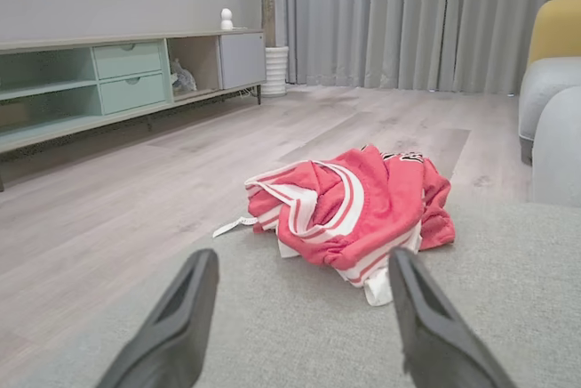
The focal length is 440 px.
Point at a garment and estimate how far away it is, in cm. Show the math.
Location: (349, 206)
Edge pixels: (280, 247), (444, 208)
Size in pixels = √((444 - 280)² + (247 - 208)²) = 169 px
True size ≈ 14.8 cm
Depth = focal length · true size / size in pixels = 440 · 14.8 / 169 = 38.5 cm
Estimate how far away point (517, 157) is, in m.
1.858
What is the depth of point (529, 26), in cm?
315.7
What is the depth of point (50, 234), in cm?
128.5
